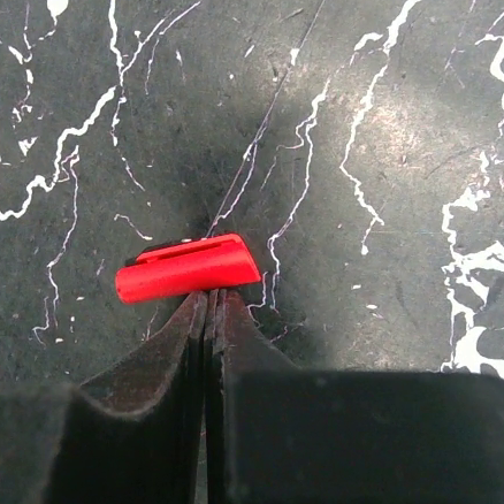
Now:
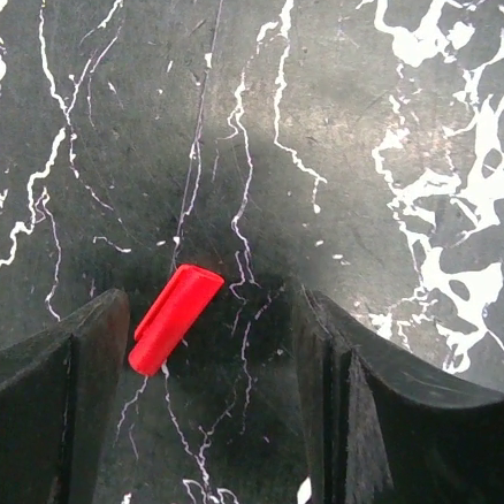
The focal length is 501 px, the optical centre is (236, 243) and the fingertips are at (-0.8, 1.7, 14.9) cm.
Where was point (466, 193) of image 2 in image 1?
out of view
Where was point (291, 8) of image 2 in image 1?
[402, 24]
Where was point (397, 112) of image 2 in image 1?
[484, 171]
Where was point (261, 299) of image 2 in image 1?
[277, 328]
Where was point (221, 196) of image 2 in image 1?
[265, 208]
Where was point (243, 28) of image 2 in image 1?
[342, 31]
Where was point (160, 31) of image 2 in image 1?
[249, 9]
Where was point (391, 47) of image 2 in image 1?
[500, 98]
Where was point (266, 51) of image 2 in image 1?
[360, 64]
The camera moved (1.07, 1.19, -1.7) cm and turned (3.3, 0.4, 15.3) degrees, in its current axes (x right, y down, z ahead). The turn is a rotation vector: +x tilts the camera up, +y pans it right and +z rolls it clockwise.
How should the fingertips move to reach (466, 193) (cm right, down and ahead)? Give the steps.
In image 1: out of view, so can't triangulate
Estimated depth ~ 16.2 cm
Right of the camera = (x - centre x) * depth / focal length = (466 - 236) * 16.2 / 501 = 7.4 cm
Down from the camera = (y - centre y) * depth / focal length = (193 - 243) * 16.2 / 501 = -1.6 cm
Offset = (right, down, depth) - fingertips = (7.4, -1.6, 16.2) - (-0.8, 1.7, 14.9) = (8.2, -3.3, 1.3) cm
Would the fingertips close on that exact spot? no
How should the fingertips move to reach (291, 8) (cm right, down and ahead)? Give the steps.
In image 1: (402, 24)
Lens distortion: small
With the camera's turn undone = (402, 24) rotated by (-3.3, -0.4, -15.3) degrees = (336, 23)
Disparity in x = 336 - 291 = 45 px
Pixels from centre = 336 - 236 = 100 px
Depth = (focal length * move right - pixels from centre * move ahead) / disparity = (501 * 1.07 - 100 * (-1.7)) / 45 = (536.07 - (-170)) / 45 = 706.07 / 45 = 15.7 cm
Right of the camera = (x - centre x) * depth / focal length = (291 - 236) * 15.7 / 501 = 1.7 cm
Down from the camera = (y - centre y) * depth / focal length = (8 - 243) * 15.7 / 501 = -7.4 cm
Offset = (right, down, depth) - fingertips = (1.7, -7.4, 15.7) - (-0.8, 1.7, 14.9) = (2.5, -9.1, 0.8) cm
Would the fingertips close on that exact spot? no
